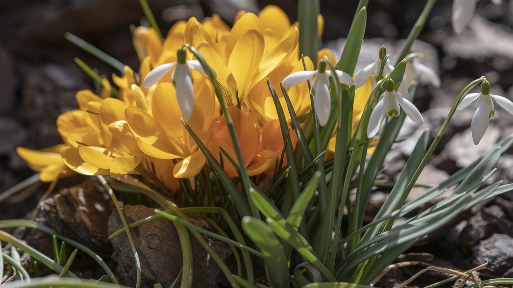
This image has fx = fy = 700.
### Held next to each other, which is bigger, the yellow crocus petal at [246, 60] or the cluster of yellow crocus?
cluster of yellow crocus

### Next, the distance between the rock at [163, 252] and the cluster of yellow crocus at [161, 113]. In inches, please. A rough figure will do.
3

### The yellow crocus petal at [246, 60] or the narrow grass-like leaf at [61, 237]: which one is nearer the camera?
yellow crocus petal

